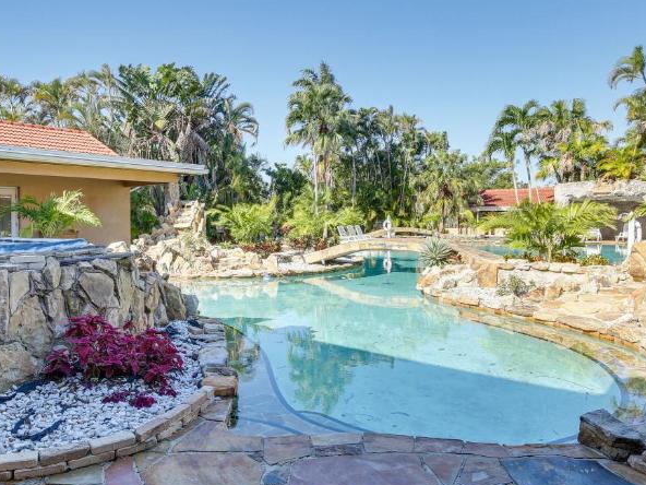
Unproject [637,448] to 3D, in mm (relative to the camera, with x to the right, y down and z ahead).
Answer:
(2396, 1594, 4251)

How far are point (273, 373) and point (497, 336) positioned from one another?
478cm

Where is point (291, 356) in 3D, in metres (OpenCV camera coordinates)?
(-0.59, 1.90, 8.15)

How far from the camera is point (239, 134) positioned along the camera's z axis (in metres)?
26.3

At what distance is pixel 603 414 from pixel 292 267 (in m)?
14.7

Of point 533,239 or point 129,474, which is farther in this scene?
point 533,239

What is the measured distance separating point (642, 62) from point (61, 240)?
34.3m

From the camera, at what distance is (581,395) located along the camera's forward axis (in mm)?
6863

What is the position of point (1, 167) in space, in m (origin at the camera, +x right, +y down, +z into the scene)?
(-7.04, -1.64, 9.54)

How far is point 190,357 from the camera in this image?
6.29m

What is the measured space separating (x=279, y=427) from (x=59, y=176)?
9.62 m

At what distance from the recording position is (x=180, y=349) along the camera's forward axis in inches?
257

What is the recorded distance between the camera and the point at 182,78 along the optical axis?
23942 mm

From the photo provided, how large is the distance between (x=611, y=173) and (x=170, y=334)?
105 ft

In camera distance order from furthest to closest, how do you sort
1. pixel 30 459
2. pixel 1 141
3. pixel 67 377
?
pixel 1 141
pixel 67 377
pixel 30 459

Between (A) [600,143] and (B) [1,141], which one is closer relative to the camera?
(B) [1,141]

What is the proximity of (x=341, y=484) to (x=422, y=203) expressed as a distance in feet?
112

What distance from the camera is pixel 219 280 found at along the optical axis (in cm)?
1694

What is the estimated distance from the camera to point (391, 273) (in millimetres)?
19761

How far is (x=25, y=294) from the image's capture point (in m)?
4.65

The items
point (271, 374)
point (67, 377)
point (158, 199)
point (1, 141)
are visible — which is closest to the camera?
point (67, 377)

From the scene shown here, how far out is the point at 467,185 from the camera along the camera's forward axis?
123 feet

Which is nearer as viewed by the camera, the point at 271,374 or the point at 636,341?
the point at 271,374
